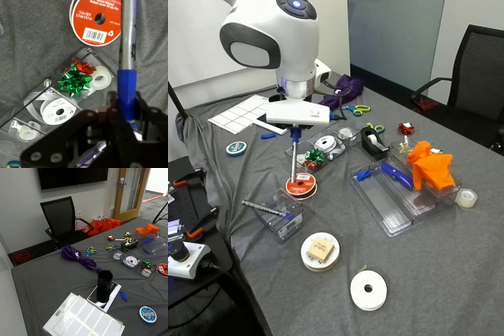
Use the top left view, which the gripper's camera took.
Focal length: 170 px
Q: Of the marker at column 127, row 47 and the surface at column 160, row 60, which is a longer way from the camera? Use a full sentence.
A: Of the marker at column 127, row 47 and the surface at column 160, row 60, the one with the larger depth is the surface at column 160, row 60.
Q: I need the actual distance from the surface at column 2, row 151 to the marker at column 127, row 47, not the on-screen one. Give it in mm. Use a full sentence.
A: The surface at column 2, row 151 and the marker at column 127, row 47 are 492 mm apart.
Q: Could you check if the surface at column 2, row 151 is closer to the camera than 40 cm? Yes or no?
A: No
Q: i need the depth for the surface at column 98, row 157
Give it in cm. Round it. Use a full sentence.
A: The z-distance from the camera to the surface at column 98, row 157 is 9 cm.
